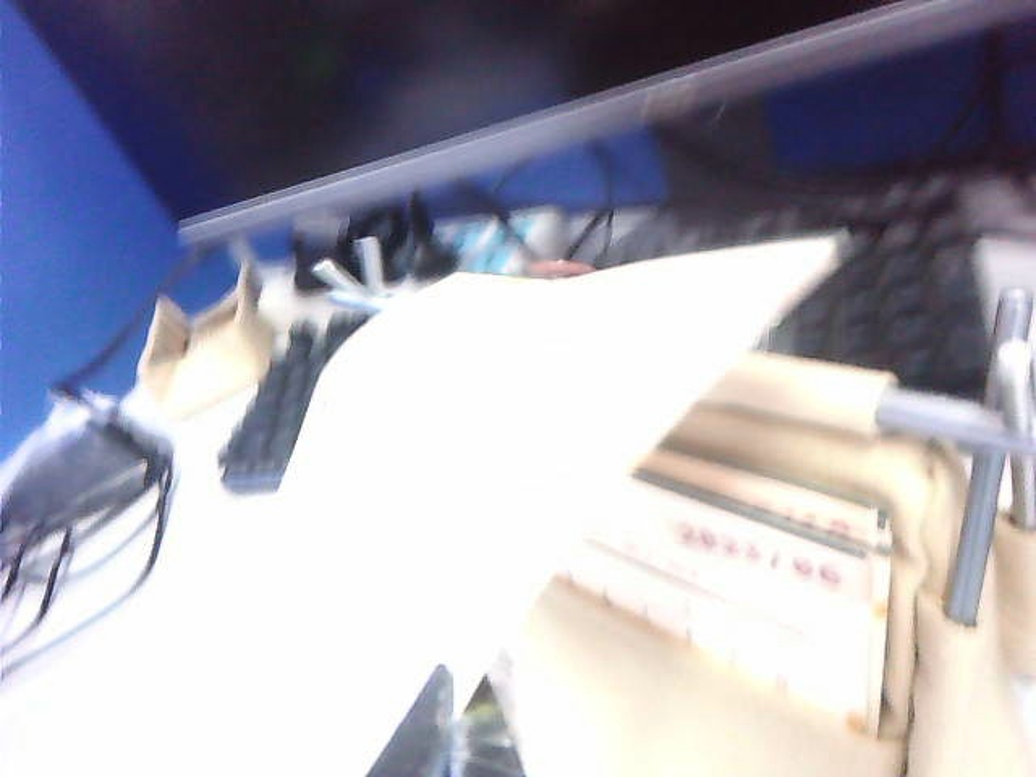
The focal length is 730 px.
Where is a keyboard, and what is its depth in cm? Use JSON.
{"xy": [256, 454], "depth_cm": 47.0}
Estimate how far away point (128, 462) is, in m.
0.54
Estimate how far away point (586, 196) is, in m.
0.55
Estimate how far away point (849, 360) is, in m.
0.31
